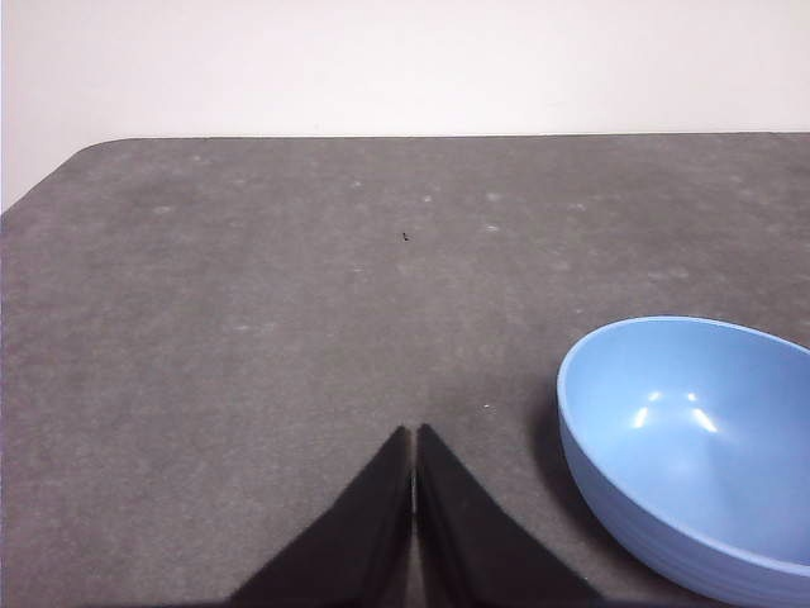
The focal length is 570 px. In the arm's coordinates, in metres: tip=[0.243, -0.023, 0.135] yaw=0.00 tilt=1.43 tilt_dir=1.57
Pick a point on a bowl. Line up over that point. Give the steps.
Bowl: at (695, 449)
Going straight down, the gripper lands: below the picture
Error right in the picture ≈ 0.134 m
Error up in the picture ≈ 0.117 m
Picture right, in the arm's axes = (cos(yaw), sin(yaw)) = (cos(0.00), sin(0.00)) = (1.000, 0.000)
Picture up, in the arm's axes = (-sin(yaw), cos(yaw)) = (0.000, 1.000)
Move = error right × picture right + error up × picture up = 0.134 × (1.000, 0.000) + 0.117 × (0.000, 1.000) = (0.134, 0.117) m
Target = tip + move = (0.243, -0.023) + (0.134, 0.117) = (0.377, 0.094) m
Length of the move = √(0.134² + 0.117²) = 0.178 m
Lined up before the move (within 0.02 m)? 0.178 ≥ 0.02, so no
